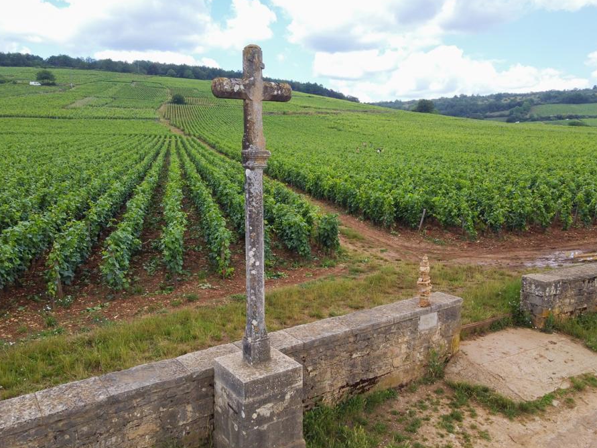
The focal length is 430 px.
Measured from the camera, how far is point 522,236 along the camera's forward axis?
54.9 ft

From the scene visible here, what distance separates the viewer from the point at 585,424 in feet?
19.3

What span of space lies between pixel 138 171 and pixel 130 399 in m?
22.7

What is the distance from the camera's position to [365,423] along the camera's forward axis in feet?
18.9

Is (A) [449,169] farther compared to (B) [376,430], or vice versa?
(A) [449,169]

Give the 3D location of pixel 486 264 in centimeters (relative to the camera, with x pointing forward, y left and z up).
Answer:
(1338, -581, -124)

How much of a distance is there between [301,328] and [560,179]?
22167mm

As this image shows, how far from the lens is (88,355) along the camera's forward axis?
6.66m

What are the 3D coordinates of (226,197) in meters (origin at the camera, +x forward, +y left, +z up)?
(17.92, 3.01, 1.09)

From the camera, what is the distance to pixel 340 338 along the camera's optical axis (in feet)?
19.3

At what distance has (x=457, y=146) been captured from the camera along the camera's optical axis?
47180 mm

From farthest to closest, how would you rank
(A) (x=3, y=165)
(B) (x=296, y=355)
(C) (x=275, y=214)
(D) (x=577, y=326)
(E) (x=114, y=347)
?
(A) (x=3, y=165) > (C) (x=275, y=214) > (D) (x=577, y=326) > (E) (x=114, y=347) > (B) (x=296, y=355)

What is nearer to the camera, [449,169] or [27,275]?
[27,275]

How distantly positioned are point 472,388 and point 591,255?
35.4ft

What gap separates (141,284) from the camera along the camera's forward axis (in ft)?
35.9

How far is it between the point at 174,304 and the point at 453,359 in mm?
5958

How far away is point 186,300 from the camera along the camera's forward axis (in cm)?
1003

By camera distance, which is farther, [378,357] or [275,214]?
[275,214]

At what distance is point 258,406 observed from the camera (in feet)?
15.0

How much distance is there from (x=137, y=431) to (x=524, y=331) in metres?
7.27

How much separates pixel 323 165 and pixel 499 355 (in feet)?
71.8

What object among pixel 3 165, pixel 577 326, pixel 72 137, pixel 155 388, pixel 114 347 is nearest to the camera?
pixel 155 388

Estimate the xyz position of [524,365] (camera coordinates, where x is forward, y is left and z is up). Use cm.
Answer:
(715, -373, -233)
